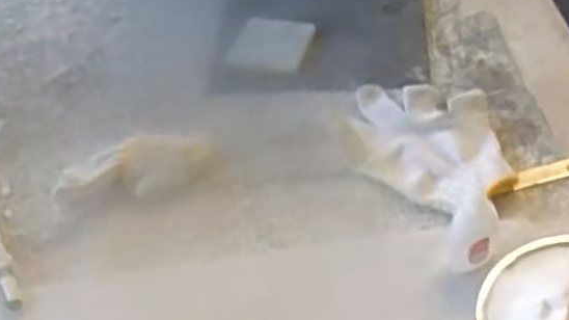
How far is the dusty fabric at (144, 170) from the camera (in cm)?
70.5
